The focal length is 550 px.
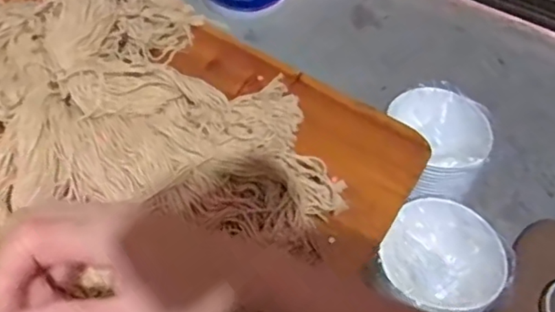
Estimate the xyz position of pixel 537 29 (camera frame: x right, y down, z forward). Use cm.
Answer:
(77.2, -37.7, 157.4)

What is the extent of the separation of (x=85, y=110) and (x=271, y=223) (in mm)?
172

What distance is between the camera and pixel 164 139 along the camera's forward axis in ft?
1.383

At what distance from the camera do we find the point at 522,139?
140.2cm

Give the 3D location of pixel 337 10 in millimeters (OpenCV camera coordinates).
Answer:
(200, -485, 1799)

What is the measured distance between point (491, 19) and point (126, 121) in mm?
1509

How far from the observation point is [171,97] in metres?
0.444

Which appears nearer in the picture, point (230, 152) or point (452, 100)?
point (230, 152)

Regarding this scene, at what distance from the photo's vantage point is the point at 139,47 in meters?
0.517

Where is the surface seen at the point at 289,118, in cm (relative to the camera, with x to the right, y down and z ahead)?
(1.1, -3.3, 48.1)

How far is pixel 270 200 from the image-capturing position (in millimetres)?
421

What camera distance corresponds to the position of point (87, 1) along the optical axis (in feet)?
1.578

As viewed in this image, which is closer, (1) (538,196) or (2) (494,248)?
(2) (494,248)

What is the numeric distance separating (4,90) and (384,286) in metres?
0.482

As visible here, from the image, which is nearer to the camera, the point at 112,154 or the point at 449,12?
the point at 112,154

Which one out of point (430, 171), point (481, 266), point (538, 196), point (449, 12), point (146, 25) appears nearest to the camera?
point (146, 25)

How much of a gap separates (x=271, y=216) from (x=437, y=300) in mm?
388

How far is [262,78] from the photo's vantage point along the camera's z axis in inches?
20.51

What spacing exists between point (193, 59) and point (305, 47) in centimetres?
109.9

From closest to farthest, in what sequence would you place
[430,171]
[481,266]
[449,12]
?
[481,266]
[430,171]
[449,12]

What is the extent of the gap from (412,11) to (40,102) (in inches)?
51.57

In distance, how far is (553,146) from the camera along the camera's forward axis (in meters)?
1.395

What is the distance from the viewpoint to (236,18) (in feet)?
5.026
